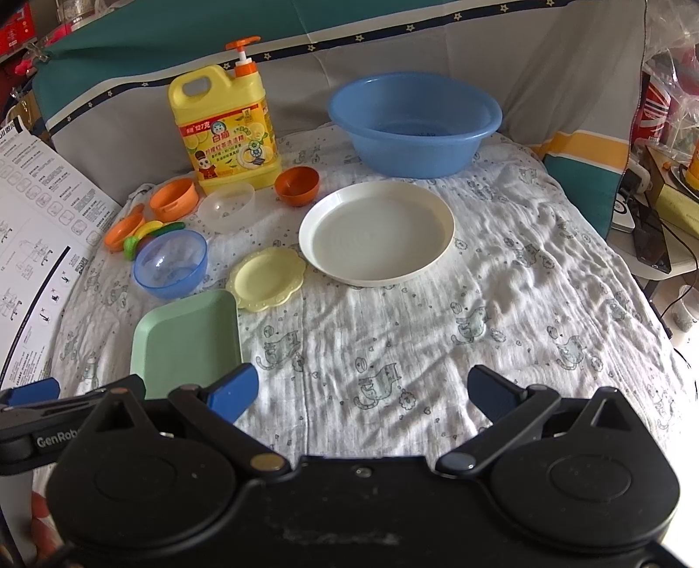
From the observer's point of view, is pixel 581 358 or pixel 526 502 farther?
pixel 581 358

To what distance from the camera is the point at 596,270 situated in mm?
322

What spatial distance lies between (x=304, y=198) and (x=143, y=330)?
0.906ft

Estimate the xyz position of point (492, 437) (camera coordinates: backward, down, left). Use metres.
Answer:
(-0.063, 0.033, -0.029)

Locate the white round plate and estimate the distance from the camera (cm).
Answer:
(378, 234), 40.1 cm

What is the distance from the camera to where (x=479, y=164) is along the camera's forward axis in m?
0.485

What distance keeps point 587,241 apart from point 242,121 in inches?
20.49

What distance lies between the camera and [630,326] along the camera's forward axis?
10.55 inches

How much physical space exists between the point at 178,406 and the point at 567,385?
0.975 feet

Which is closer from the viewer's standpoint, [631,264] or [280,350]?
[280,350]

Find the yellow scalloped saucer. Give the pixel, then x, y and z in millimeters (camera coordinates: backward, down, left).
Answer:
(268, 278), at (-374, -11, 111)

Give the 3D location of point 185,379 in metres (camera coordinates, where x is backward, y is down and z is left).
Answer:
(-0.292, 0.094, 0.184)

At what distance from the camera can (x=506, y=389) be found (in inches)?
3.67

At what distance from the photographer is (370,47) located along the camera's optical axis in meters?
0.476

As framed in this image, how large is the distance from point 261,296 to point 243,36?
49.7cm

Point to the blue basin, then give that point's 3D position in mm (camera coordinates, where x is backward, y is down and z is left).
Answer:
(415, 125), at (-568, -317, -104)

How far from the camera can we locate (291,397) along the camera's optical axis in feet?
0.903

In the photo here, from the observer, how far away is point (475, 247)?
368 mm

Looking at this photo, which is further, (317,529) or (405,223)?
(405,223)

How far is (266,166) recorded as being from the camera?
1.584 feet
